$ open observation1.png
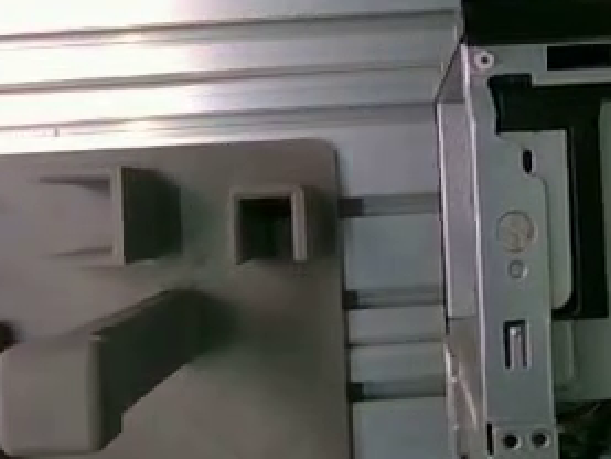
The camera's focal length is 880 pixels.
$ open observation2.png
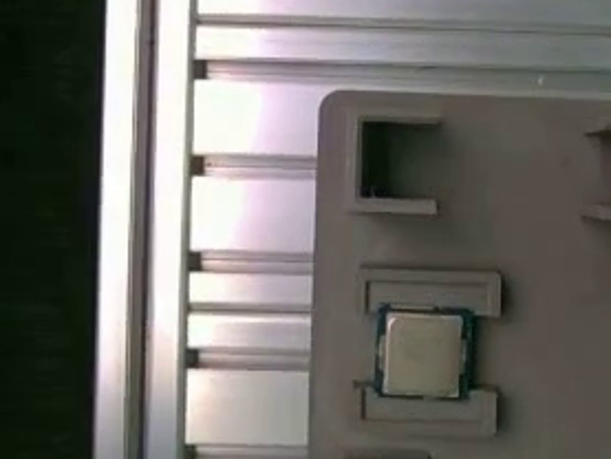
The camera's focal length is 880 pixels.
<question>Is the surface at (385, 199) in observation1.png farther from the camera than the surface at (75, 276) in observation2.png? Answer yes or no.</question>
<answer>no</answer>
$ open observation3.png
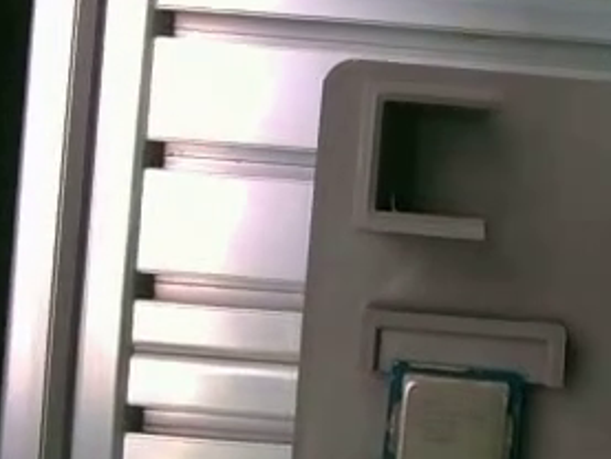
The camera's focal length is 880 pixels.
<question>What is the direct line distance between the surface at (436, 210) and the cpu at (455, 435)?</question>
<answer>2.5 inches</answer>
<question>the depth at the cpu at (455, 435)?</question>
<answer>9.6 inches</answer>
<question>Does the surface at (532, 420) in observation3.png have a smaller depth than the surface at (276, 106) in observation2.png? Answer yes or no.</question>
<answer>yes</answer>
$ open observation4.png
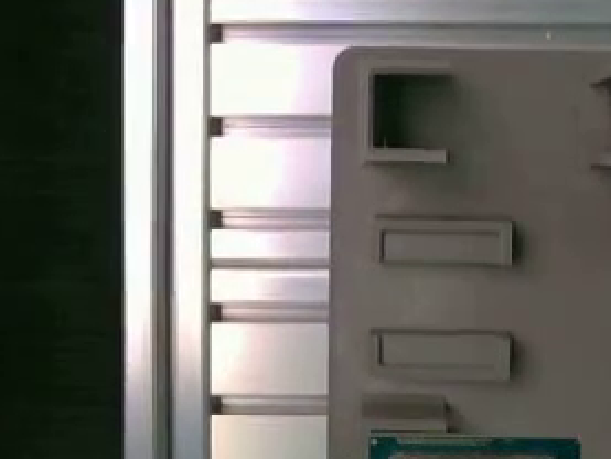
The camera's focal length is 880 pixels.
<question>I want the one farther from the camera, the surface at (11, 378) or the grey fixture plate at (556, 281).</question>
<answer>the surface at (11, 378)</answer>
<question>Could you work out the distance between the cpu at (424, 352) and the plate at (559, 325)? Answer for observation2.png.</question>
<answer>2.3 inches</answer>
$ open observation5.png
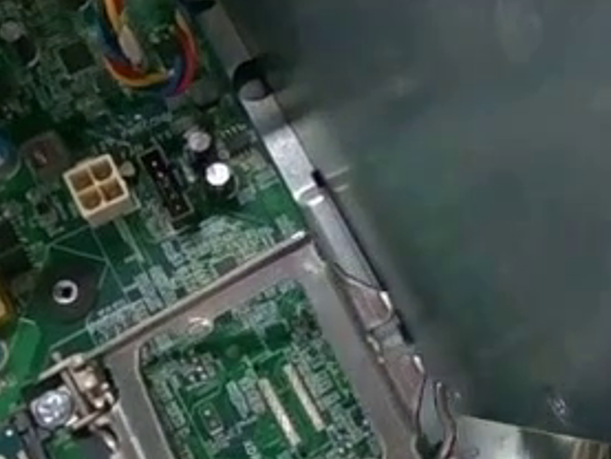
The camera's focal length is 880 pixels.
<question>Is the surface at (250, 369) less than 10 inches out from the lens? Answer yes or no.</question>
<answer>yes</answer>
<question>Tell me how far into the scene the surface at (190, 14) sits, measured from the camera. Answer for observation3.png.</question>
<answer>10.6 inches</answer>
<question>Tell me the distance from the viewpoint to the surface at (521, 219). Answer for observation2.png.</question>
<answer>13.8 inches</answer>
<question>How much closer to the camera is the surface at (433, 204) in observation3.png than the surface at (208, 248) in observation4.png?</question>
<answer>5.2 inches</answer>
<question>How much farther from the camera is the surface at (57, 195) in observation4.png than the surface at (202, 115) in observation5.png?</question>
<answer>42.8 inches</answer>
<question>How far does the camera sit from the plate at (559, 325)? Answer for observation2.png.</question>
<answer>13.9 inches</answer>
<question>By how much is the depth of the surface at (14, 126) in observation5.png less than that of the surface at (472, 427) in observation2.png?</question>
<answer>6.2 inches</answer>
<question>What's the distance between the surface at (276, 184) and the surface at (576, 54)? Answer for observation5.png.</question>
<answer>5.0 inches</answer>
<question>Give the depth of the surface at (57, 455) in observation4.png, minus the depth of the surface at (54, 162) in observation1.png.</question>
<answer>36.2 inches</answer>
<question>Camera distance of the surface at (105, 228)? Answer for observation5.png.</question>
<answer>7.4 inches</answer>
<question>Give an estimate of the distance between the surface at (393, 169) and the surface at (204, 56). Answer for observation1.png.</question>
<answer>3.8 inches</answer>
